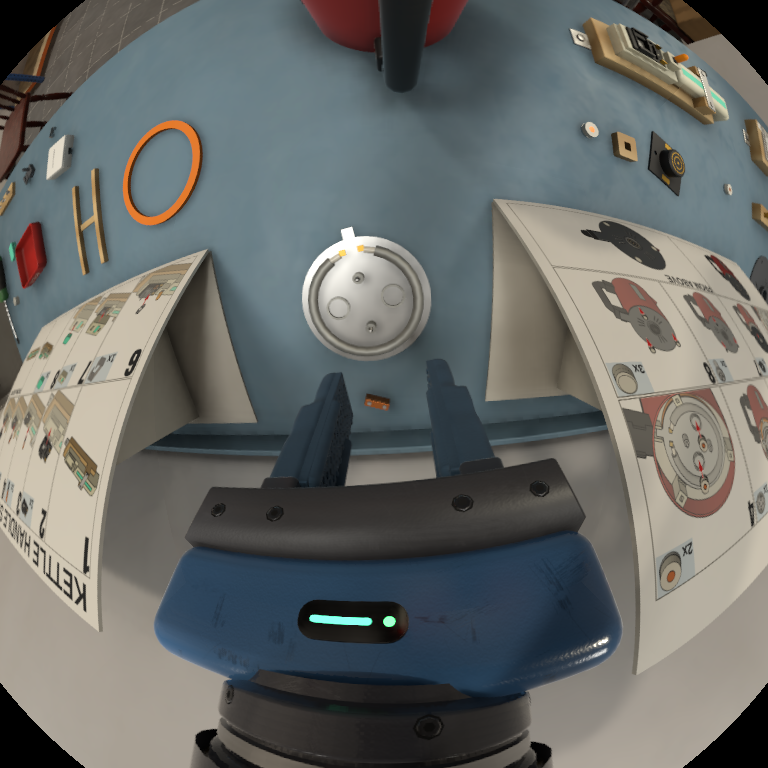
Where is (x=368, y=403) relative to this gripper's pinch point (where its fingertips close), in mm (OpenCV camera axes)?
(-17, 16, 127)

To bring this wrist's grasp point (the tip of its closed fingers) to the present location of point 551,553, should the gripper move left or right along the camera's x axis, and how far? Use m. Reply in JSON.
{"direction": "right", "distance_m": 0.028}

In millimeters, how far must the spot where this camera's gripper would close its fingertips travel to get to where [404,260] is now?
121

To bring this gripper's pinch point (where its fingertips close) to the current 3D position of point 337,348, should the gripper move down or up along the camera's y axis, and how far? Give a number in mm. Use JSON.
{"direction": "up", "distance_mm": 34}

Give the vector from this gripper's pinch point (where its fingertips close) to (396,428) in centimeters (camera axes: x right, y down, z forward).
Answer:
(1.1, 4.5, 15.6)

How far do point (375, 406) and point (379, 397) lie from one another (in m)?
0.010

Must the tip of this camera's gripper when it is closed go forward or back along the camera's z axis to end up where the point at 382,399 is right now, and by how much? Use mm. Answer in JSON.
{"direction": "forward", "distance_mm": 133}

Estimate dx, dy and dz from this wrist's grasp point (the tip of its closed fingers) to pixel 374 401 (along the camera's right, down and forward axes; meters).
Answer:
(-0.011, 0.014, 0.127)

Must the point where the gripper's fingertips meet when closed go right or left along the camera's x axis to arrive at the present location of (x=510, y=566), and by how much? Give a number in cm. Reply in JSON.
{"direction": "right", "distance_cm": 2.0}

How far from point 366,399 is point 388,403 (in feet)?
0.072

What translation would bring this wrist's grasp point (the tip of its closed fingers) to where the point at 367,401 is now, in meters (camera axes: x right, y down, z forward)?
(-0.018, 0.014, 0.128)

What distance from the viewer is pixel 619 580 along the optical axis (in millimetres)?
133

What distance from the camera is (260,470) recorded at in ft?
0.941

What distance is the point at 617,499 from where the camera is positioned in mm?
197

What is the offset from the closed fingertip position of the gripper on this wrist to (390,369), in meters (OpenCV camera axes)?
(0.004, -0.016, 0.123)

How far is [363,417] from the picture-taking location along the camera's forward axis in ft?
0.997

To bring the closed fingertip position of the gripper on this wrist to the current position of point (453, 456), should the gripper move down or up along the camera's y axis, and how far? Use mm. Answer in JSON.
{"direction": "down", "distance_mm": 19}

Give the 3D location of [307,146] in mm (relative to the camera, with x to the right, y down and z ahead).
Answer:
(-62, -193, 178)

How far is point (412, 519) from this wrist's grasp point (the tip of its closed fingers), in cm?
10.1
